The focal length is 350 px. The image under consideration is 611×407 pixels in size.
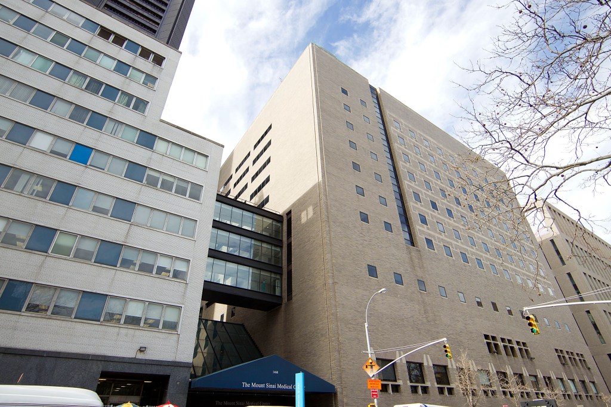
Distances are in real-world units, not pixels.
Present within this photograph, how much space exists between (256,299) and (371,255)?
12064mm

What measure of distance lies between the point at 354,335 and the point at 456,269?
817 inches

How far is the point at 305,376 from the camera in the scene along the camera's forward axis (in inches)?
994

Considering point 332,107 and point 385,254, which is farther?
point 332,107

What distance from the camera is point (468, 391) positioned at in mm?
31500

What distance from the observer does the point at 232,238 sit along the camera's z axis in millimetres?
35719

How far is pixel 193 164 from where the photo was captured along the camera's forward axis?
31094 millimetres

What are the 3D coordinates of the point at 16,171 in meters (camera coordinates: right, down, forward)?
(-18.79, -2.07, 22.78)

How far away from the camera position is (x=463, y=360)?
3353cm

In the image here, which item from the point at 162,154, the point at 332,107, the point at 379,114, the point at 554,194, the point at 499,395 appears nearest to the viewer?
the point at 554,194

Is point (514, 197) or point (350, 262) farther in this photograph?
point (350, 262)

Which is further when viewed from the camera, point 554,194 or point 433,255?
point 433,255

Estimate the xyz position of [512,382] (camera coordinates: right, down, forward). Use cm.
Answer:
(2190, 1893, 3712)

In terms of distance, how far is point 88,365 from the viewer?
65.9ft

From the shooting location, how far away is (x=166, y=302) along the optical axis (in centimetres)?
2417

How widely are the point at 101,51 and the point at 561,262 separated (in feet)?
283

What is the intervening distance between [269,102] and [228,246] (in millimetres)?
29415

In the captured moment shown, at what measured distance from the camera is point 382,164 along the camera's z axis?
146 feet

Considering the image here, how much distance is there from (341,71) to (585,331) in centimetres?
6350

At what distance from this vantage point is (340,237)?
33.6 metres

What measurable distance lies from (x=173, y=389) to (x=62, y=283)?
9.36m

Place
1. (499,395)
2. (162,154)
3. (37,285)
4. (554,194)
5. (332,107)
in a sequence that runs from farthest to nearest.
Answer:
1. (332,107)
2. (499,395)
3. (162,154)
4. (37,285)
5. (554,194)

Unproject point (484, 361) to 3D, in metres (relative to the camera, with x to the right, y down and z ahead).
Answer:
(18.83, 16.69, 36.94)
